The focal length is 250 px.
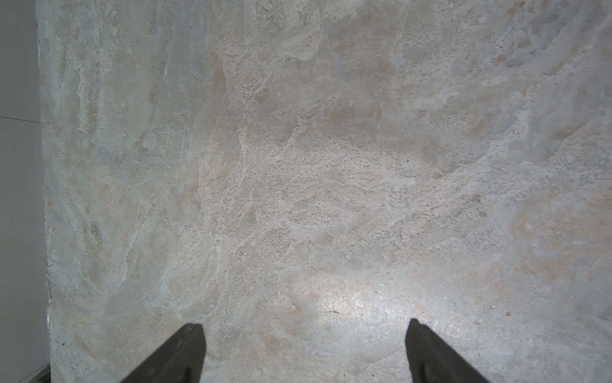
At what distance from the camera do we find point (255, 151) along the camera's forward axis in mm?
230

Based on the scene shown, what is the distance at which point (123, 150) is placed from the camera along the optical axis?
259 millimetres

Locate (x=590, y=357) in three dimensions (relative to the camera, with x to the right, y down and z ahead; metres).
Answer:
(0.222, 0.121, 0.190)

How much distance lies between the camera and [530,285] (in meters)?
0.194

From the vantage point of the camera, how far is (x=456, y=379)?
63mm

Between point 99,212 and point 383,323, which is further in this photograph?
point 99,212

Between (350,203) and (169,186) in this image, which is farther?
(169,186)

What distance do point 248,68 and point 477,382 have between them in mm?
240

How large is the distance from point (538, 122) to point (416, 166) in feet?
0.294

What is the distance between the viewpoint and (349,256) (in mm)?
222

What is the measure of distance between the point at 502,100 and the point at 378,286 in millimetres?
170

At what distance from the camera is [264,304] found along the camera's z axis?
0.244 m

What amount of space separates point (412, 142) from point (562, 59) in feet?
0.372

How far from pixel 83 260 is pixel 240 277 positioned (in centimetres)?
19.3

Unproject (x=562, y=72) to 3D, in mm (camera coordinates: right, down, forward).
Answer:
(185, -81, 176)

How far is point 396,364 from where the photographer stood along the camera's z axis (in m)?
0.223

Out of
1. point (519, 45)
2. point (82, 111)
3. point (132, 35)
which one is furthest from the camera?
point (82, 111)

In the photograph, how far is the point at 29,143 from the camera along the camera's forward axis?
0.930 ft

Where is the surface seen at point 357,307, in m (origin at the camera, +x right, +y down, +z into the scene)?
(0.047, 0.099, 0.225)

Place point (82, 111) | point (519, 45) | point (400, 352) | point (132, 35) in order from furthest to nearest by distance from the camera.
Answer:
point (82, 111), point (132, 35), point (400, 352), point (519, 45)

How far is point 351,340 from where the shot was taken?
0.229 meters

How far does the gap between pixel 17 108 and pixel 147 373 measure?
37.2 cm

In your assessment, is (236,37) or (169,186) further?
(169,186)
